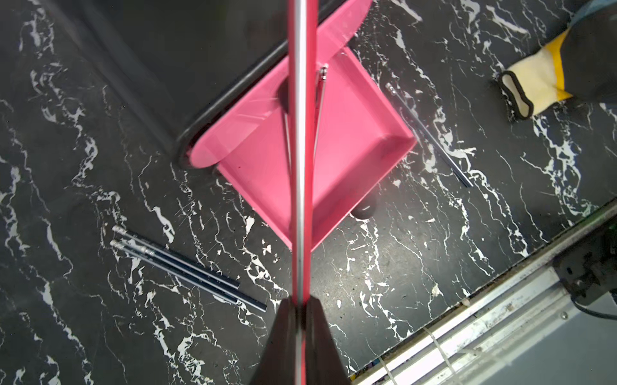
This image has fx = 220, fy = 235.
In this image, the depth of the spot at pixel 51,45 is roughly 31.0cm.
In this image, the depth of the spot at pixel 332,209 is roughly 24.2cm.
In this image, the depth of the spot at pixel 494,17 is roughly 33.3cm.
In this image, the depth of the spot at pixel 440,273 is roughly 31.0cm.
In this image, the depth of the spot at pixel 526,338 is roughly 30.6cm.
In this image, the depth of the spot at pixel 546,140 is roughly 32.5cm.
